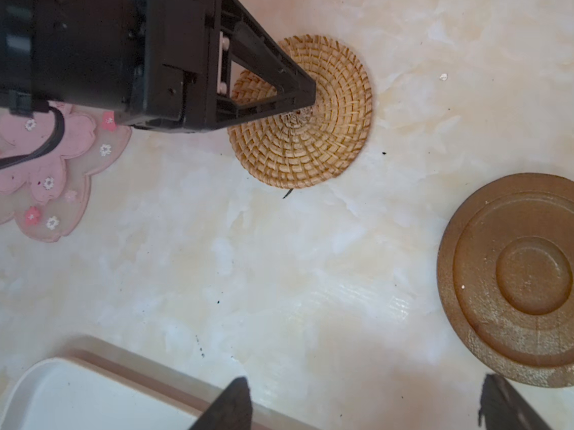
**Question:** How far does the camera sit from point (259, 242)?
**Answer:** Around 240 mm.

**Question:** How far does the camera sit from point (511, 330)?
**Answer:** Around 167 mm.

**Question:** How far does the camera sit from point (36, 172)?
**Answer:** Around 322 mm.

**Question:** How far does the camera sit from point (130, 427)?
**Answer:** Around 247 mm.

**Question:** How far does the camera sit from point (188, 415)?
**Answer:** Around 233 mm.

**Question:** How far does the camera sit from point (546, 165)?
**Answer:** Around 180 mm.

